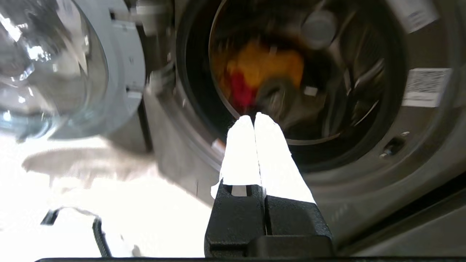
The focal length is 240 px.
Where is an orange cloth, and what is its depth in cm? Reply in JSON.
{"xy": [263, 64], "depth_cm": 81.5}
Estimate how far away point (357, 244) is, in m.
0.640
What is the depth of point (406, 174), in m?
0.424
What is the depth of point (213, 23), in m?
0.515
